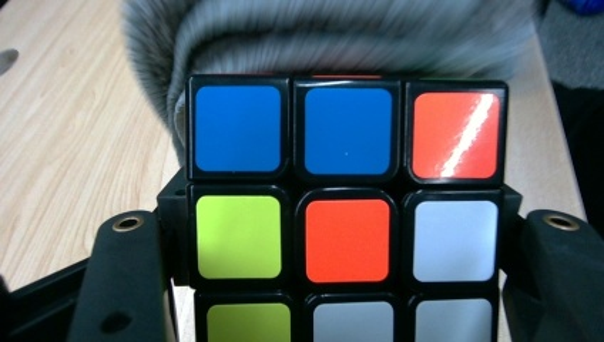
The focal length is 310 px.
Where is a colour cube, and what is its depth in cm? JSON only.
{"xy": [346, 214], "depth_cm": 7.1}
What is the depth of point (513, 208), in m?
0.075
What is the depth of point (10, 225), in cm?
22.4
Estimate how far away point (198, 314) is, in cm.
7.2
